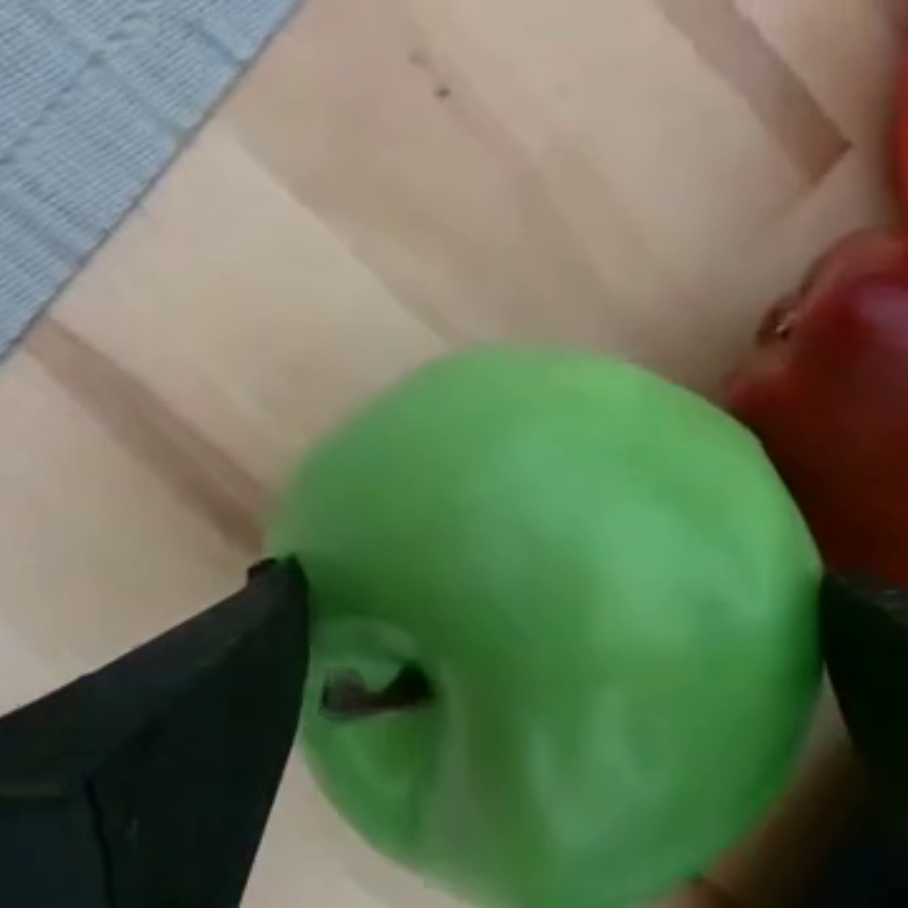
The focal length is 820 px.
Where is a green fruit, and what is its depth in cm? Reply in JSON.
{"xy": [541, 528], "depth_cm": 9.3}
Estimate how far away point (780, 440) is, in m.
0.14
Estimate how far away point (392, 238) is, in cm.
15.5
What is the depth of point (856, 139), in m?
0.17
